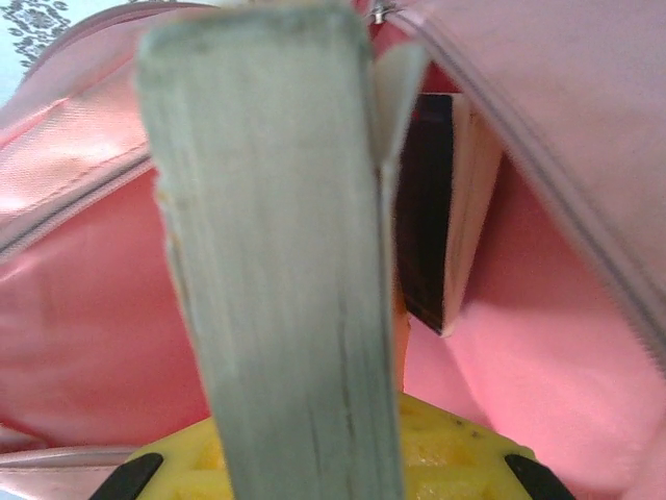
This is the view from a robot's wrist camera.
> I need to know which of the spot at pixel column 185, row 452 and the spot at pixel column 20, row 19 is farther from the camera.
The spot at pixel column 20, row 19.
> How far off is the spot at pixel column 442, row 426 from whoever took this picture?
71 millimeters.
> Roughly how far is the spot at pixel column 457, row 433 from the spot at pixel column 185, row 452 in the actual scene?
44 millimeters.
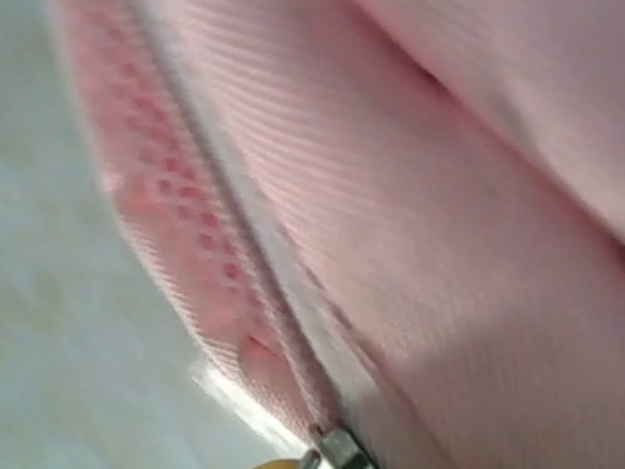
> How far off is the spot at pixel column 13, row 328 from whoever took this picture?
227 millimeters.
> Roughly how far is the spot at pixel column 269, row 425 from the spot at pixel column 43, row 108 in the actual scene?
121 millimeters.
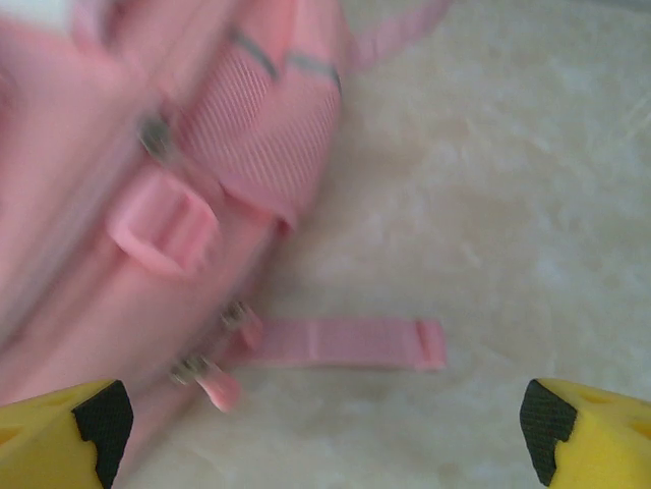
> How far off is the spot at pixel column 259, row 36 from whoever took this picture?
204 millimeters.
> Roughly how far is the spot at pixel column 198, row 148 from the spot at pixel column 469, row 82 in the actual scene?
254 millimeters.
